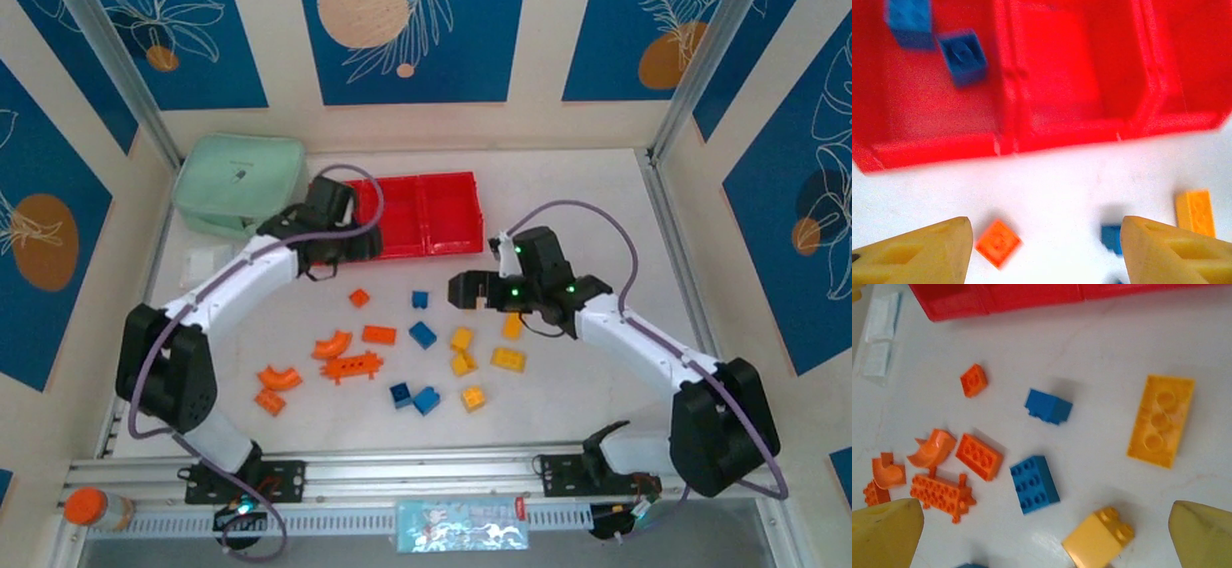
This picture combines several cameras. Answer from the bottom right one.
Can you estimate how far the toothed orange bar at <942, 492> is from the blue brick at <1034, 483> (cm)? 14
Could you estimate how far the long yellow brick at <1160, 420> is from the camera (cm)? 18
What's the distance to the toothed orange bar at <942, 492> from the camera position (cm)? 30
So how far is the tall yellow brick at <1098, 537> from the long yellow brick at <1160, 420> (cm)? 9
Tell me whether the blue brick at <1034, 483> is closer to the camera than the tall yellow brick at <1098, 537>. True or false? false
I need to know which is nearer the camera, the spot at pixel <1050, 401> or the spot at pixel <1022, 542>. spot at pixel <1050, 401>
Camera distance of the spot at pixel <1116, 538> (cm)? 17
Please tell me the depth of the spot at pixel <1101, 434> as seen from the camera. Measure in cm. 22
